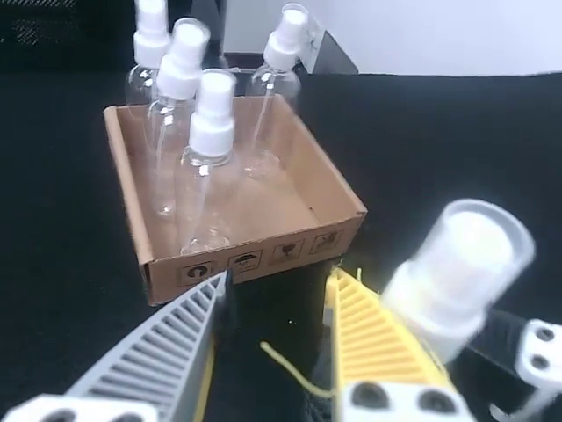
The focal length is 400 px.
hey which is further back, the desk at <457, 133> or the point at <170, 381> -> the desk at <457, 133>
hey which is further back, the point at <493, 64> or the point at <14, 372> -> the point at <493, 64>
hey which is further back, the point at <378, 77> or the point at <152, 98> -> the point at <378, 77>
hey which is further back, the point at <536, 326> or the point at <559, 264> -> the point at <559, 264>
